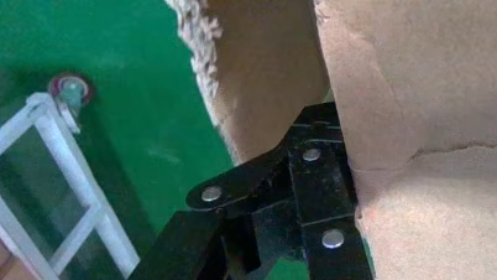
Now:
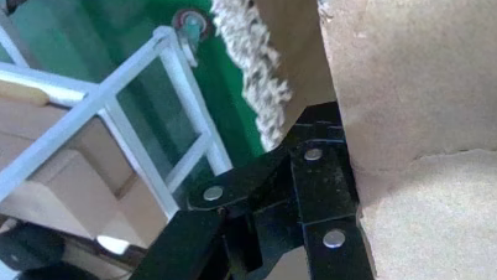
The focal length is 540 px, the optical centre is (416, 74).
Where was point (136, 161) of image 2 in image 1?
[12, 242]
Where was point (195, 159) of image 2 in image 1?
[84, 235]
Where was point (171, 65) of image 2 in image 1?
[49, 133]
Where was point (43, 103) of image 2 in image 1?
out of view
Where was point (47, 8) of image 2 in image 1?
out of view
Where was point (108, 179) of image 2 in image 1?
out of view
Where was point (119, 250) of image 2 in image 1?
out of view
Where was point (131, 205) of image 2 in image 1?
out of view
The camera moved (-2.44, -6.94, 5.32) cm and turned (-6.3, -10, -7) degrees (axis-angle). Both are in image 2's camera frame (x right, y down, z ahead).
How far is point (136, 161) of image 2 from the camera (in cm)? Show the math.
In image 1: (12, 242)
Lens distortion: too large to triangulate
Depth by eye: about 118.2 cm
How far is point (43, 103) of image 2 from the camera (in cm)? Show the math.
In image 1: out of view, so can't triangulate
Depth by eye: about 113.2 cm
